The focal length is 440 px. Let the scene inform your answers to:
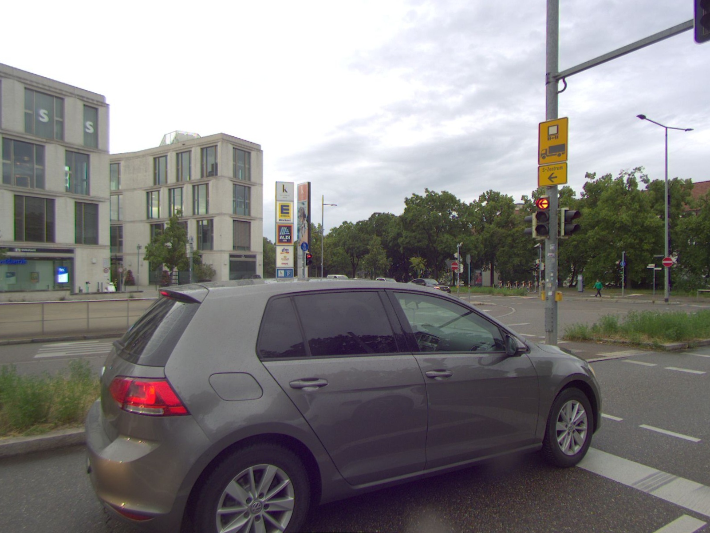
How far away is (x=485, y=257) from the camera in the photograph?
65.7m

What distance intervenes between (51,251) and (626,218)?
5411cm

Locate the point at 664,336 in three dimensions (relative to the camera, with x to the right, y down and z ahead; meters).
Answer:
(7.15, 1.57, 10.41)

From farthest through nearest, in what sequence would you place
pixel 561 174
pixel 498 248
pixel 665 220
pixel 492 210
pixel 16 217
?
pixel 492 210
pixel 498 248
pixel 665 220
pixel 16 217
pixel 561 174

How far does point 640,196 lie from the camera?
4838 cm

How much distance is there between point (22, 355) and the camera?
875cm

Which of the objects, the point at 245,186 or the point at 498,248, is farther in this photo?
the point at 498,248

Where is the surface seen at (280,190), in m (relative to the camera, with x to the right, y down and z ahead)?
(-6.75, -6.51, 39.07)

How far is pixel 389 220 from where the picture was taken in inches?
2768

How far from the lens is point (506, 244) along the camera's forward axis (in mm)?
58018

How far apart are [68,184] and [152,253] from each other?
24.8 meters

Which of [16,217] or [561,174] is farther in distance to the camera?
[16,217]

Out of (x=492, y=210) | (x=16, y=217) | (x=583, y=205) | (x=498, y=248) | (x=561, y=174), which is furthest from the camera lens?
(x=492, y=210)

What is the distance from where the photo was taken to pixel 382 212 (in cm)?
7240

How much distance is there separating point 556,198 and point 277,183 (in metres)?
35.2

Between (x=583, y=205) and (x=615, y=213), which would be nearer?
(x=615, y=213)

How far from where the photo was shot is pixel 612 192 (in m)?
50.9

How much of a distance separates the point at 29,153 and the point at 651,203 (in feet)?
208

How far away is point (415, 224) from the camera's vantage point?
67.4m

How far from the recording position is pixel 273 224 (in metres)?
39.0

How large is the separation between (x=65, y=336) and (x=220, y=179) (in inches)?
1507

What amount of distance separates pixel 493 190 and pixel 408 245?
1635 cm

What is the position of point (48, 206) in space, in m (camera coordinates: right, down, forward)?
(-24.33, -4.58, 33.83)
